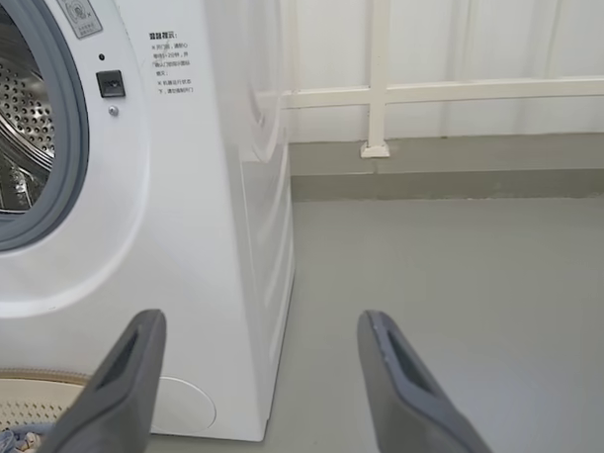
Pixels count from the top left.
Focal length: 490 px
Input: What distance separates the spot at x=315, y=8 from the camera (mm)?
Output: ~1134 mm.
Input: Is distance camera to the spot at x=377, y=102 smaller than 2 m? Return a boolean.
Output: True
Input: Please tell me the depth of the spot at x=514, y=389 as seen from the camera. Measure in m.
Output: ~0.68 m.
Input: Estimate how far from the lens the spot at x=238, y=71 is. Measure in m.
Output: ~0.44 m.
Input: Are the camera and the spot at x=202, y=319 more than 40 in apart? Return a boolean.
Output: False
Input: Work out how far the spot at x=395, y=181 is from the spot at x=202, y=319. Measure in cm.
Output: ~79 cm.
